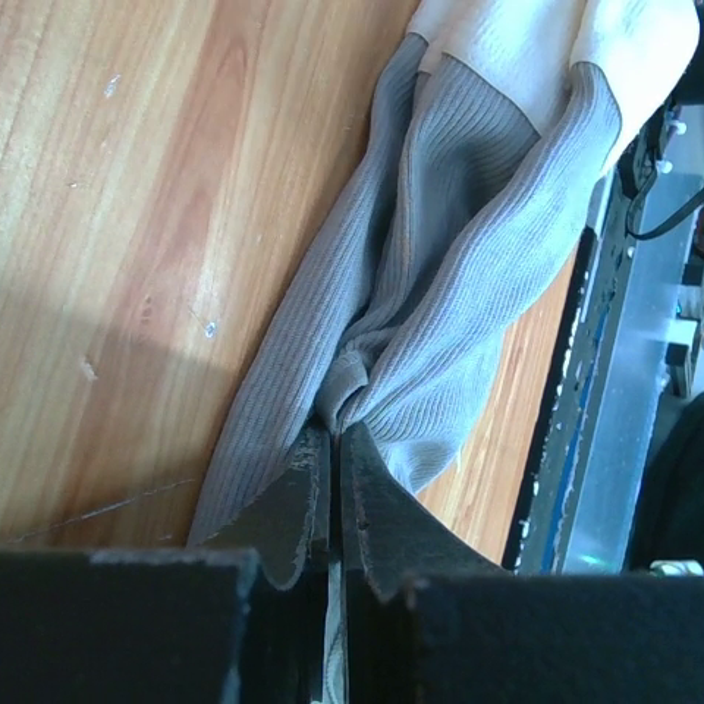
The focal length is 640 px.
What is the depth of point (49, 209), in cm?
8.9
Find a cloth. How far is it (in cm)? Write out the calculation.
Position in the image: (525, 81)
Opposite edges: (333, 208), (517, 316)
Size in pixels = sqrt((517 - 333)**2 + (316 - 208)**2) = 213 px
True size ~ 4.9 cm
Depth = focal length * true size / size in pixels = 640 * 4.9 / 213 = 14.7 cm
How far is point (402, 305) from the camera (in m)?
0.144
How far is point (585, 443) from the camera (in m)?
0.446
